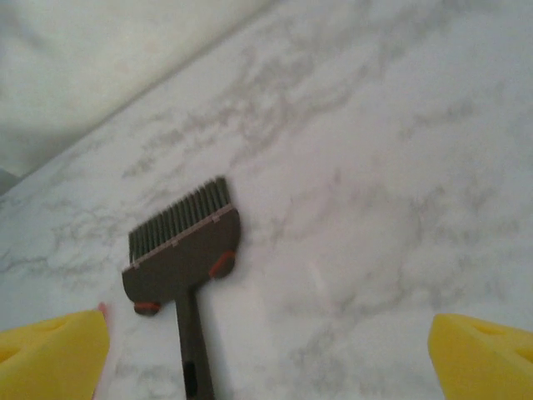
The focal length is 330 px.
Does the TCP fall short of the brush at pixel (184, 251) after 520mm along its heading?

No

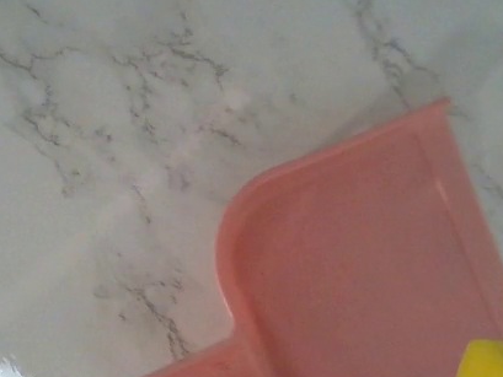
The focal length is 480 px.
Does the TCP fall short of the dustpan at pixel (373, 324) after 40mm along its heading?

Yes

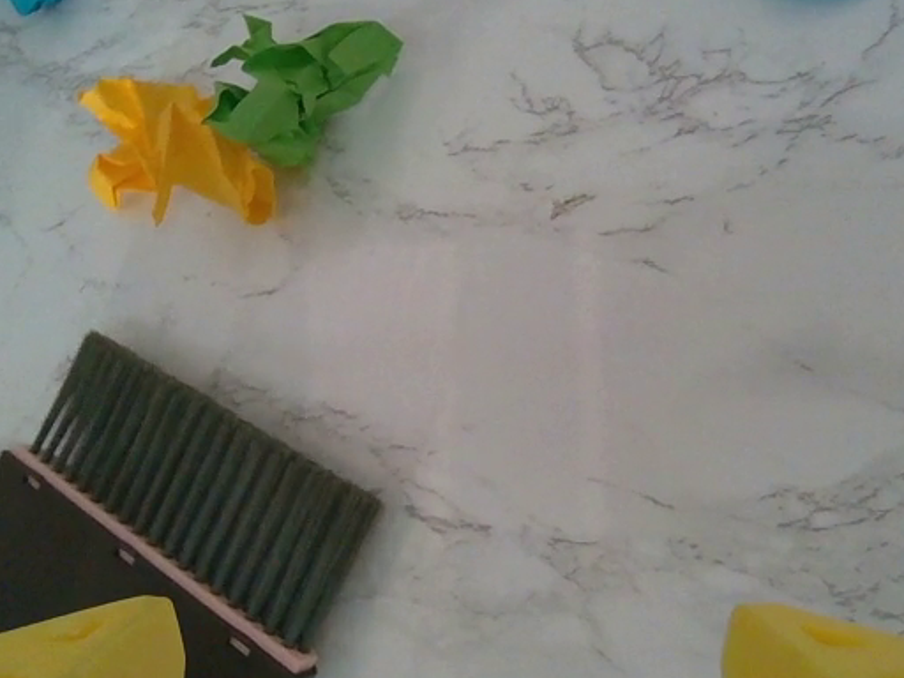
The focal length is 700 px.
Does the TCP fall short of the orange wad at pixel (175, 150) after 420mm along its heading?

No

